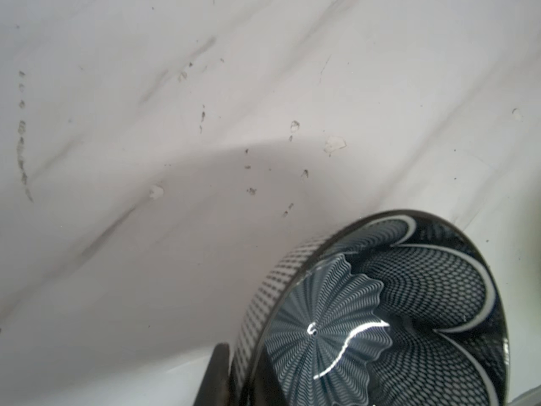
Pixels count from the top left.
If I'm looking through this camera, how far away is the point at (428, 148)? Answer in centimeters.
17.1
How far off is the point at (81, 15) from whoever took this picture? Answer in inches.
4.3
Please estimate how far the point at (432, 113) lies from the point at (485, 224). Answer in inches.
2.9
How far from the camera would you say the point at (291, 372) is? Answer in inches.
4.6
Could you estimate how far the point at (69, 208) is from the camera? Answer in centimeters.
10.9
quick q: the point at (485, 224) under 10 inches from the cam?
yes
